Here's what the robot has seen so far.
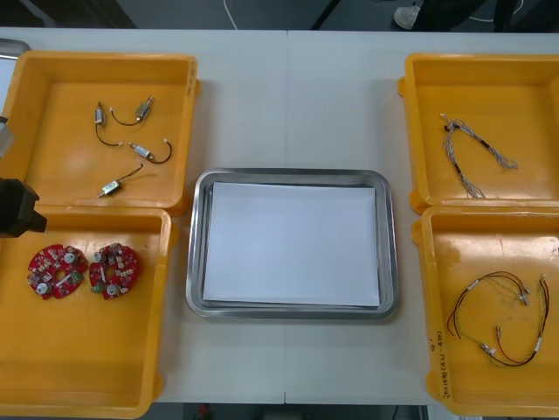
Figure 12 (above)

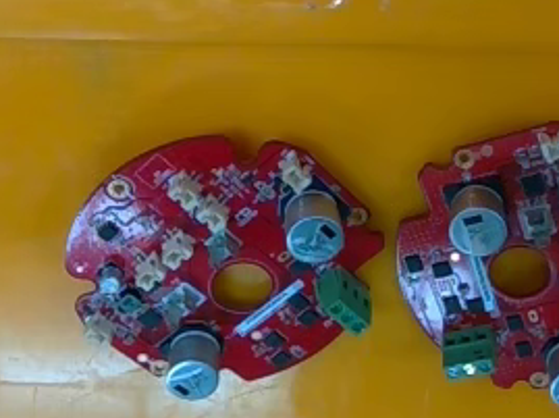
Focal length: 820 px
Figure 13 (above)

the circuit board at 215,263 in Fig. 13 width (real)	9.6 centimetres.
